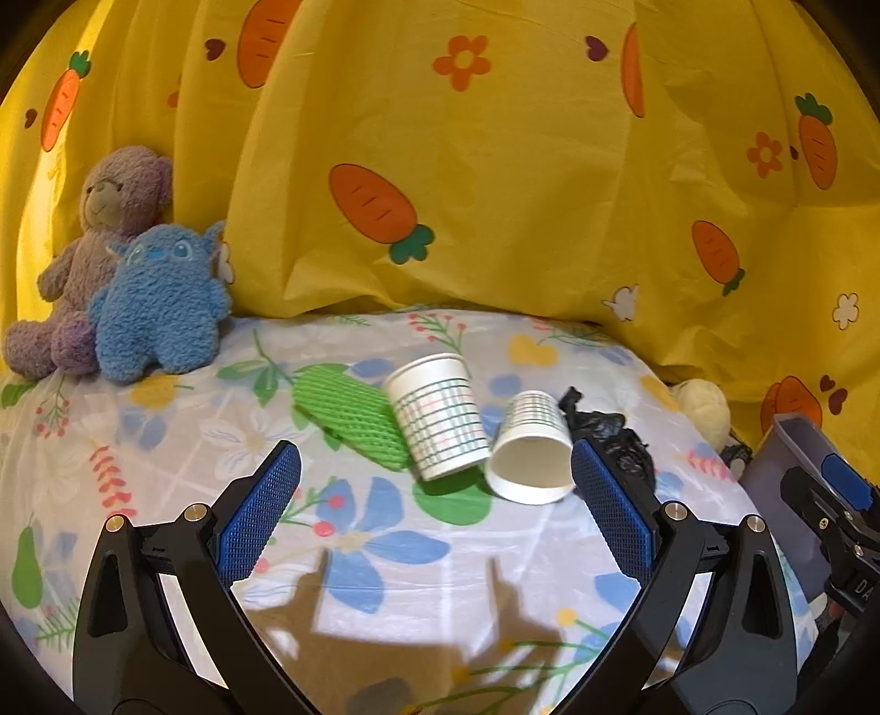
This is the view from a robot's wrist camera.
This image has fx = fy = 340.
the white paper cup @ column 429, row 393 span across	5.4 cm
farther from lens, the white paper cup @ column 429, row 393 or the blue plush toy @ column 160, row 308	the blue plush toy
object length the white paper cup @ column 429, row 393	7.9 cm
